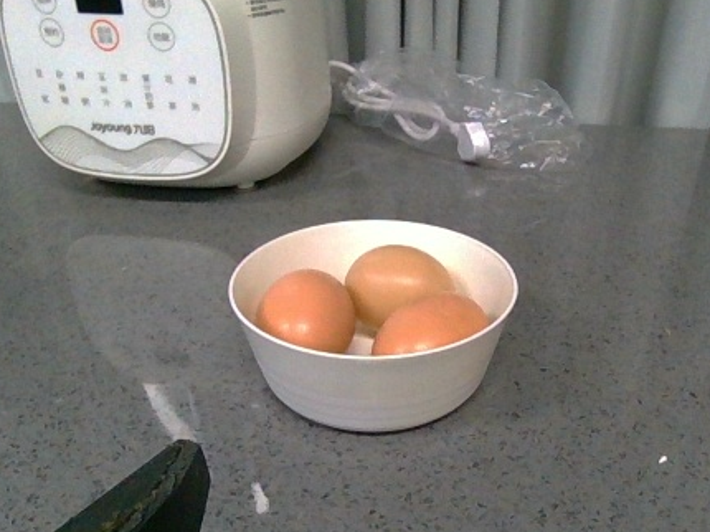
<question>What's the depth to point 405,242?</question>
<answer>12.7 in.</answer>
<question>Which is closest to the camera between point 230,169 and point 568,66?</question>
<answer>Point 230,169.</answer>
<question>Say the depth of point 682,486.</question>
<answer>8.9 in.</answer>
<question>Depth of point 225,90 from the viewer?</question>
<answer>17.0 in.</answer>
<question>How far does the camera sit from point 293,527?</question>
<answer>8.6 in.</answer>
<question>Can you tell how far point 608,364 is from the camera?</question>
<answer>11.7 in.</answer>
